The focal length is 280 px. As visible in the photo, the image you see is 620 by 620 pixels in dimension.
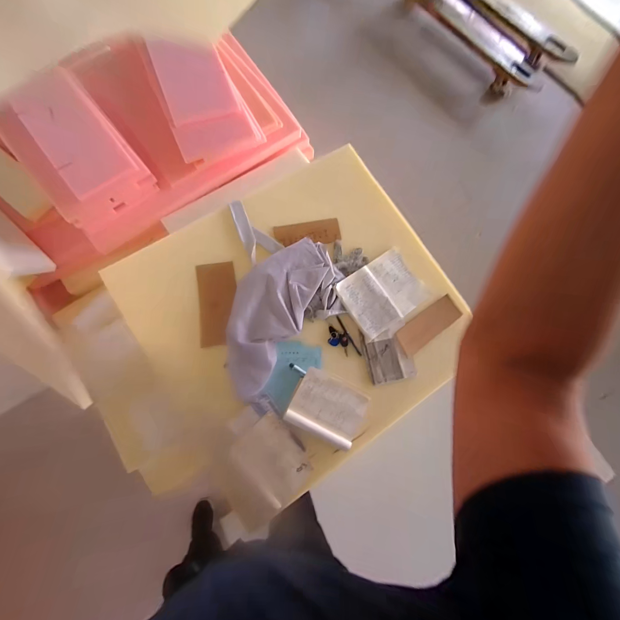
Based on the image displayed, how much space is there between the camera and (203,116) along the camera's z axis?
103.6 centimetres

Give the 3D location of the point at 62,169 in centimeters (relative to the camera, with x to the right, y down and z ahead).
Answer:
(-84.7, -48.0, 94.1)

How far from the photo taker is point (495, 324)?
0.24 meters

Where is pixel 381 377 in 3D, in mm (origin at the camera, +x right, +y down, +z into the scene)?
(209, 198, 804)

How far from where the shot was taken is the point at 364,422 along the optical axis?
2.543 ft

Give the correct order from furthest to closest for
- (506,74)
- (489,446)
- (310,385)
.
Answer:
(506,74), (310,385), (489,446)

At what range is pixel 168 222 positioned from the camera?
1134mm

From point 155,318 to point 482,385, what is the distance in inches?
32.54

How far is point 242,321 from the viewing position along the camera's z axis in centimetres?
75.0

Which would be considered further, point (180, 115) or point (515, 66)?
point (515, 66)

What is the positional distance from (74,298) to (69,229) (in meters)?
0.30

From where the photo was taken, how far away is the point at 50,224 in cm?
110.6

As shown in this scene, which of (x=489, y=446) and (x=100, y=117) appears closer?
(x=489, y=446)

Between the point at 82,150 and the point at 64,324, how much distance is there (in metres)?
0.63

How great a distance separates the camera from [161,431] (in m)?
0.82

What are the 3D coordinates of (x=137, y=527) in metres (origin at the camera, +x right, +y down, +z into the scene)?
(-0.636, 0.799, 1.013)

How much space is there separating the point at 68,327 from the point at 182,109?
3.004 ft

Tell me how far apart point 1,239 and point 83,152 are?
391mm

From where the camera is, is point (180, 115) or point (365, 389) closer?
point (365, 389)

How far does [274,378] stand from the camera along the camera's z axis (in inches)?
30.06

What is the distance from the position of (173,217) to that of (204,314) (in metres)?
0.59

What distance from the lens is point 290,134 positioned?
46.67 inches

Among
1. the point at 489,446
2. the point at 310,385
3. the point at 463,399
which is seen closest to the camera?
the point at 489,446
